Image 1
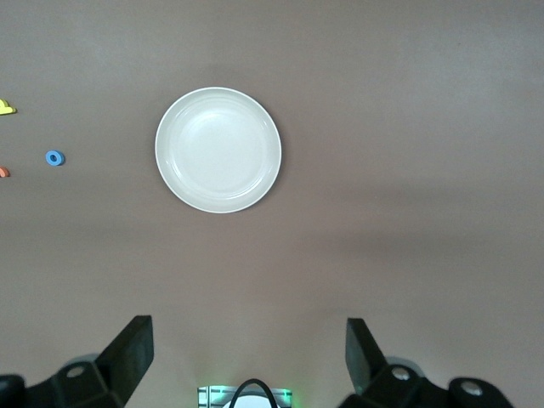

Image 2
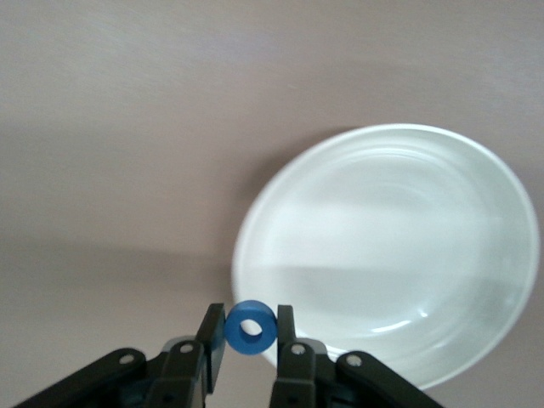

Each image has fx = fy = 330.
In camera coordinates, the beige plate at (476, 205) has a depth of 0.218 m.
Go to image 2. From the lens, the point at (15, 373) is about 0.262 m away.
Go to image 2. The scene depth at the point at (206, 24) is 0.195 m.
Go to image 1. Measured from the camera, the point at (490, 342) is 0.652 m away.
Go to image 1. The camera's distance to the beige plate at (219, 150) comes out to 0.536 m.
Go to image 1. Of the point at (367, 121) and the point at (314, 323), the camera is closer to the point at (367, 121).
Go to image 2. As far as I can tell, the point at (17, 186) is 0.220 m from the camera.
